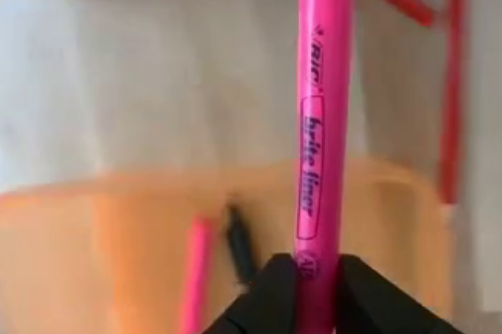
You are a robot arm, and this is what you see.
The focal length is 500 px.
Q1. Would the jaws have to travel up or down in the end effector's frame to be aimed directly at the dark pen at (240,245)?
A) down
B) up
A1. A

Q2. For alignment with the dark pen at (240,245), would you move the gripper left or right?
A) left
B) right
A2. A

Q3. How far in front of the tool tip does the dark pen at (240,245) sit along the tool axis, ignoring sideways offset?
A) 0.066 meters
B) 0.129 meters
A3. B

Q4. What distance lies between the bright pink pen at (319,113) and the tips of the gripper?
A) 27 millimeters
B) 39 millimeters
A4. B

